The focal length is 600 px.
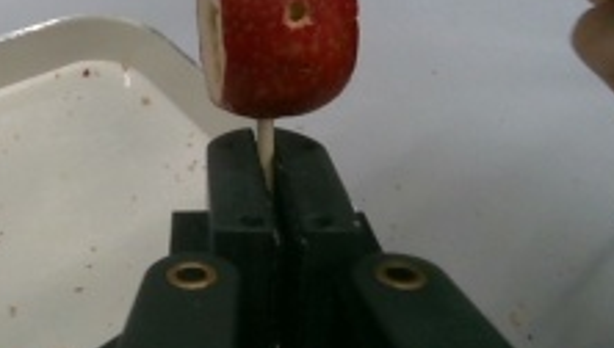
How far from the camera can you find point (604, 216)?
26.8 cm

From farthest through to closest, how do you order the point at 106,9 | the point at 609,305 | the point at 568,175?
1. the point at 568,175
2. the point at 106,9
3. the point at 609,305

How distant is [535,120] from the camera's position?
0.992 feet

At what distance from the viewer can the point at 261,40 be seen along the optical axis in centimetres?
7.2

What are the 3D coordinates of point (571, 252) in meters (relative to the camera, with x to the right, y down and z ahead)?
(0.097, 0.029, 0.247)

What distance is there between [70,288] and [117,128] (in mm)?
68

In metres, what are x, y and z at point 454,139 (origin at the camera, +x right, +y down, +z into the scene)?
(0.062, -0.015, 0.273)

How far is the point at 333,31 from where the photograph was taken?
7.4cm

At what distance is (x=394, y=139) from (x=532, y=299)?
7.9 cm

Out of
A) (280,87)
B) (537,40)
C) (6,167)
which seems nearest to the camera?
(280,87)

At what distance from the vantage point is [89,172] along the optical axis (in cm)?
19.2

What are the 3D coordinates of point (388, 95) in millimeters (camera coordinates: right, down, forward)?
(35, -36, 281)

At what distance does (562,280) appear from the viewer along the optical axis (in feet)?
0.77

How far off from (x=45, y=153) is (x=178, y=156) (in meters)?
0.05

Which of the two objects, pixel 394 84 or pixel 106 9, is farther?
pixel 394 84

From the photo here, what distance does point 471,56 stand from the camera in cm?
32.8

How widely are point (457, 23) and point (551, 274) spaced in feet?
0.54

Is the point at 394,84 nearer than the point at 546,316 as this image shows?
No

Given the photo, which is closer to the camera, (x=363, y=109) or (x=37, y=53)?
(x=37, y=53)

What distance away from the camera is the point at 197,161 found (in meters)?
0.21

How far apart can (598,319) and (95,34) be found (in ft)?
0.69

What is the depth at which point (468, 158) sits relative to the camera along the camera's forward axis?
26.7cm

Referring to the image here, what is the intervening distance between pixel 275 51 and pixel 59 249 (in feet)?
0.41
